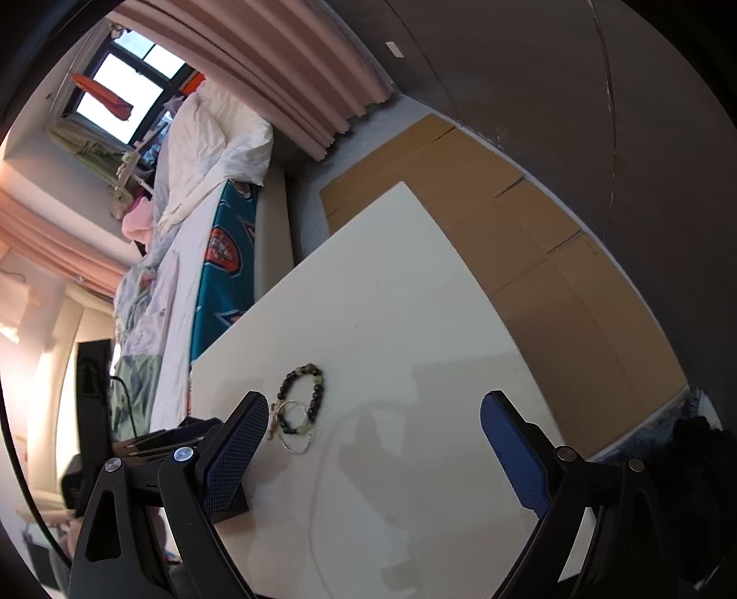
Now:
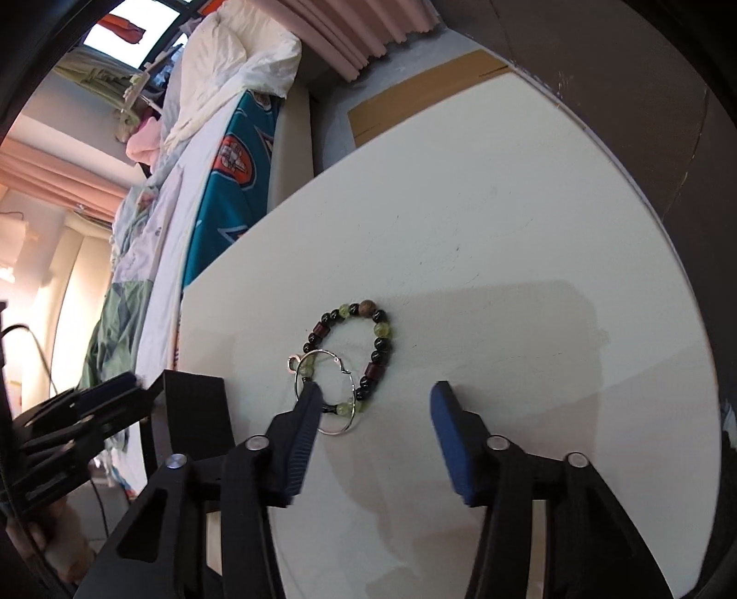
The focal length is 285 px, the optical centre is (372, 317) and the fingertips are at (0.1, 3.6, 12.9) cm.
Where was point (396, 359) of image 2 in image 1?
[326, 396]
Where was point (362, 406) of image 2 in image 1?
[312, 428]
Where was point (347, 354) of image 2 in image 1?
[302, 399]
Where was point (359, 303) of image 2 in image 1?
[305, 365]
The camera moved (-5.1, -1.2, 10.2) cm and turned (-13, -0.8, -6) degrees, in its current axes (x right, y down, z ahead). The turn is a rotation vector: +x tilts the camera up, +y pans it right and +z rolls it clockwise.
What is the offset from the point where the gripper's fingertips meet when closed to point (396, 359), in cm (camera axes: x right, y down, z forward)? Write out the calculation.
Same point in image 1: (326, 396)
Lens distortion: small
Corrected for the turn = (326, 396) rotated by (13, 0.8, 6) degrees = (327, 325)
Shift in x = 327 − 396 = -69 px
Pixels from centre = 327 − 372 = -45 px
Depth = (focal length × move right − pixels from centre × move ahead) ÷ shift = (285 × (-5.1) − (-45) × 10.2) ÷ (-69) = (-1453.5 − (-459)) ÷ (-69) = -994.5 ÷ (-69) = 14.4 cm
Right of the camera = (x − centre x) × depth ÷ focal length = (396 − 372) × 14.4 ÷ 285 = 1.2 cm
Down from the camera = (y − centre y) × depth ÷ focal length = (359 − 317) × 14.4 ÷ 285 = 2.1 cm
Offset = (right, down, depth) − fingertips = (1.2, 2.1, 14.4) − (0.1, 3.6, 12.9) = (1.1, -1.5, 1.5) cm
Between the fingers? no
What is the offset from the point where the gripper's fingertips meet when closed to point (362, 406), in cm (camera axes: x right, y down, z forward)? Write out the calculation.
Same point in image 1: (312, 428)
Lens distortion: too large to triangulate
Estimated depth ≈ 14.6 cm
Right of the camera ≈ -0.5 cm
Down from the camera ≈ 4.8 cm
Offset = (right, down, depth) − fingertips = (-0.5, 4.8, 14.6) − (0.1, 3.6, 12.9) = (-0.6, 1.2, 1.7) cm
Between the fingers? maybe
